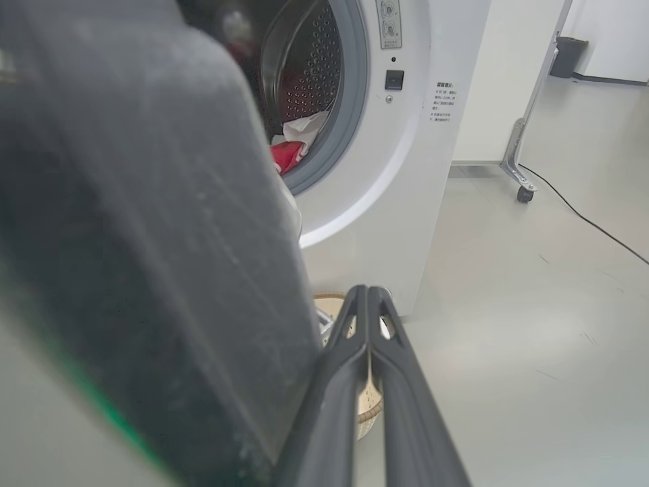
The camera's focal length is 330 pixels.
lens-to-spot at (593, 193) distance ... 109.4 centimeters
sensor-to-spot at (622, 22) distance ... 210.4 centimeters
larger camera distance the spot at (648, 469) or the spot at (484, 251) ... the spot at (484, 251)
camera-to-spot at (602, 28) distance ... 211.9 centimeters
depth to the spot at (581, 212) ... 99.4 centimeters
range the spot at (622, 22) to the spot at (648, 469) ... 303.6 centimeters
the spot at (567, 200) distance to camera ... 105.4 centimeters
